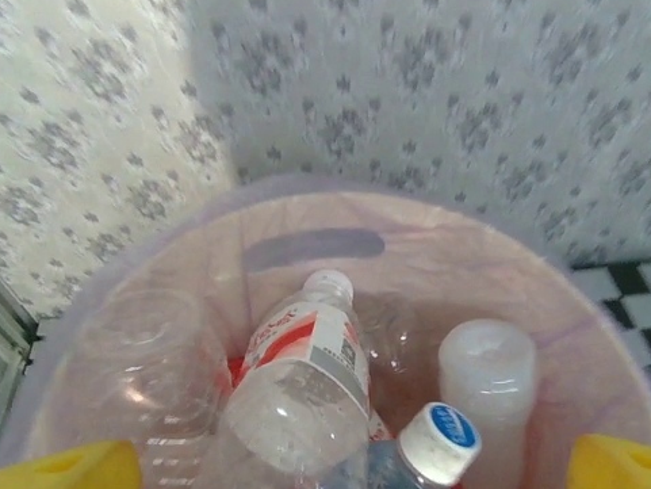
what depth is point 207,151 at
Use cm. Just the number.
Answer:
45.0
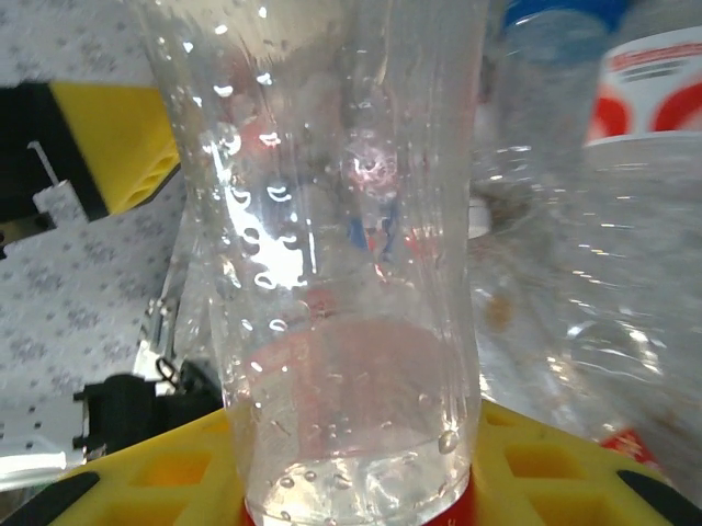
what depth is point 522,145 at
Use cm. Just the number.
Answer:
29.6
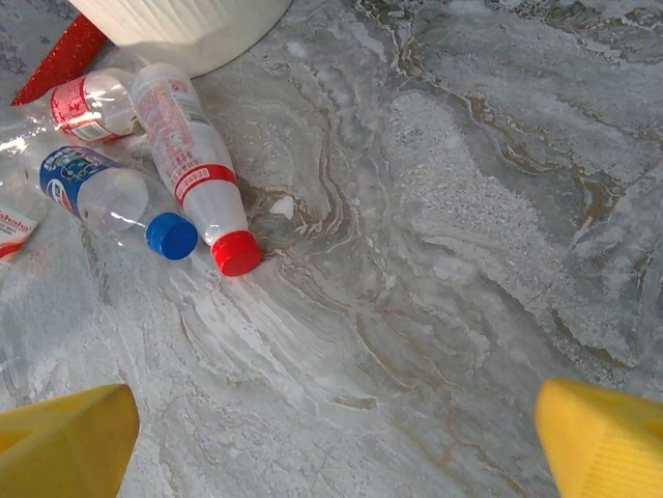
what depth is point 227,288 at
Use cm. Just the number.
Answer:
28.7
